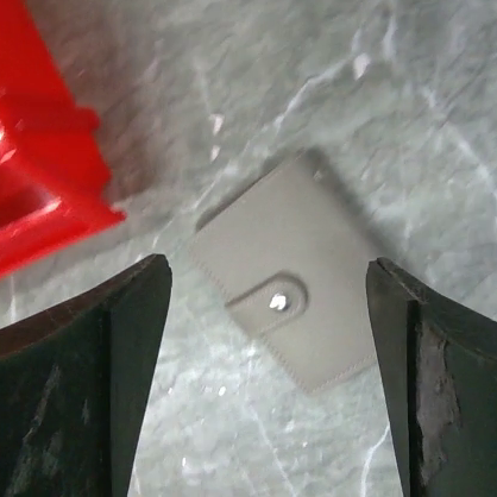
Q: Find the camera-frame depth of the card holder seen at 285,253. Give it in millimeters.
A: 248 mm
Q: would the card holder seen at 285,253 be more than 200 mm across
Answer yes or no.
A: no
